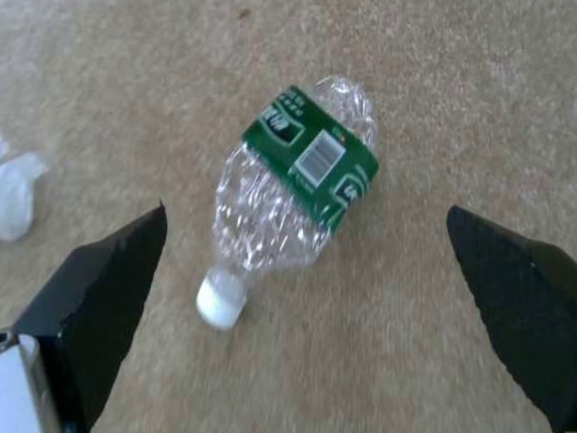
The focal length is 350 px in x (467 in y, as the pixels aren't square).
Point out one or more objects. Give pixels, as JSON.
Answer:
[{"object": "crushed clear bottle", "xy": [294, 192]}]

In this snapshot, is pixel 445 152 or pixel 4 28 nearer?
pixel 445 152

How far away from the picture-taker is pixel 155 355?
0.862ft

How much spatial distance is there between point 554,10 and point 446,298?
0.189m

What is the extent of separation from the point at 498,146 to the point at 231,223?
0.192 m

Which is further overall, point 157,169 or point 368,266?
point 157,169

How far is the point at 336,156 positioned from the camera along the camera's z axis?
23.1 centimetres

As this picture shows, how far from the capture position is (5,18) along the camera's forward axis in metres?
0.438

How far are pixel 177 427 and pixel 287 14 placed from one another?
0.922 ft

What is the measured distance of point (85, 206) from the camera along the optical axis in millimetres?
320

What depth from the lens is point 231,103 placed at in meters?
0.314

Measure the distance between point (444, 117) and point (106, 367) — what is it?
254mm

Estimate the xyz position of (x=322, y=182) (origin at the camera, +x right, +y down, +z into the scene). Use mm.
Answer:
(21, -16, 225)

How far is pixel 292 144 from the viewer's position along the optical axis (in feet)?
0.773

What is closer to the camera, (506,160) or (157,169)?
(506,160)

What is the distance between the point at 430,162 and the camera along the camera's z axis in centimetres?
25.4

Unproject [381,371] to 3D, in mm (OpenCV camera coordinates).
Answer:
(60, 75, 224)

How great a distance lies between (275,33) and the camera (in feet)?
1.061
